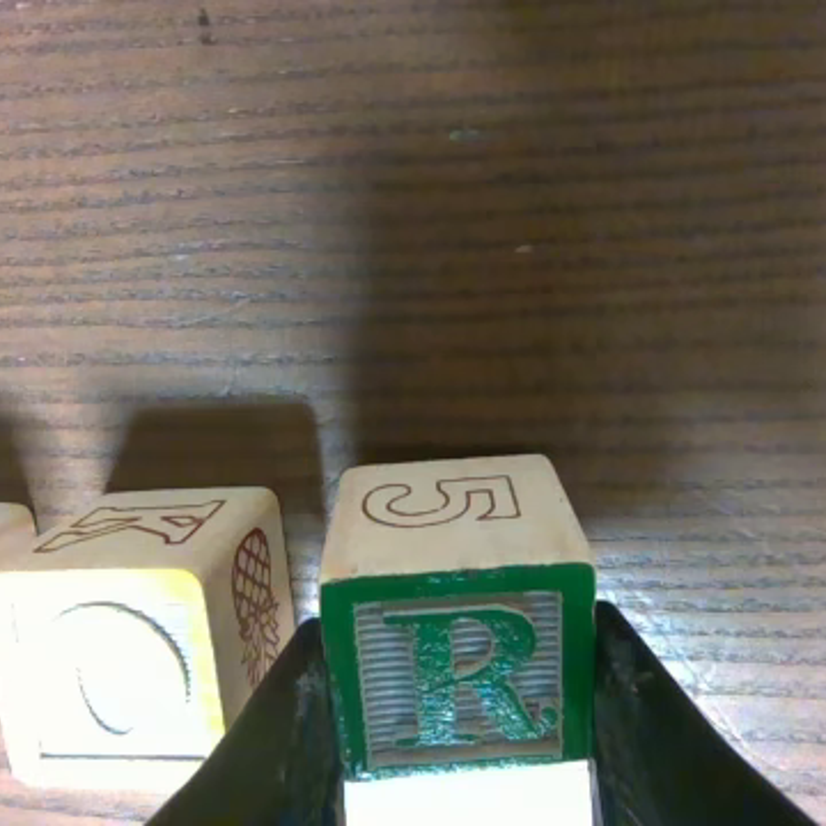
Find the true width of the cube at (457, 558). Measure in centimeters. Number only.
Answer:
2.8
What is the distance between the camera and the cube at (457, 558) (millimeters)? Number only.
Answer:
79
